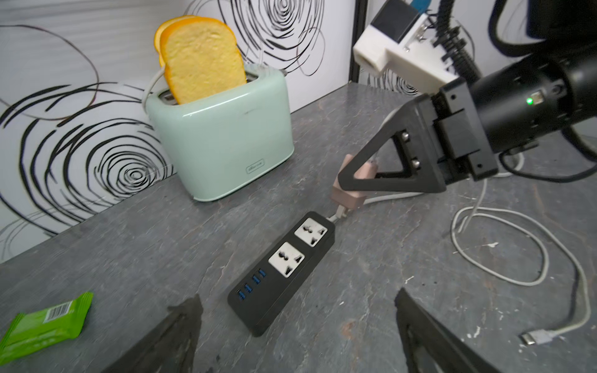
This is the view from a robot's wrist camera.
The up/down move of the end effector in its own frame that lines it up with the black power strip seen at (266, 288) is 11.4 centimetres down.
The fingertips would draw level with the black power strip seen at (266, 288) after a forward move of 10.1 centimetres.
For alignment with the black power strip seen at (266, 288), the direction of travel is left.
